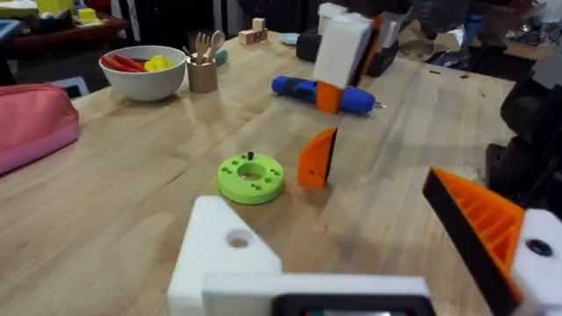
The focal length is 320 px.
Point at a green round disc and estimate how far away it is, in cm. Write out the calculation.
Position in the image: (250, 179)
Endpoints: (218, 179), (283, 179)
Span in the image = 283 − 218 = 65 px
Actual span ≈ 8.3 cm
Depth = focal length × actual span / span in the image = 320 × 8.3 / 65 = 40.9 cm
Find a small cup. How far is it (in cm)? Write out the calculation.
Position in the image: (202, 73)
Endpoints: (188, 74), (216, 74)
Span in the image = 216 − 188 = 28 px
Actual span ≈ 5.5 cm
Depth = focal length × actual span / span in the image = 320 × 5.5 / 28 = 62.9 cm
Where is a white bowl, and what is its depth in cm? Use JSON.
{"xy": [143, 86], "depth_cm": 55.9}
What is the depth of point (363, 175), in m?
0.463
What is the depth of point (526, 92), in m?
0.371
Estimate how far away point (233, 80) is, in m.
0.720
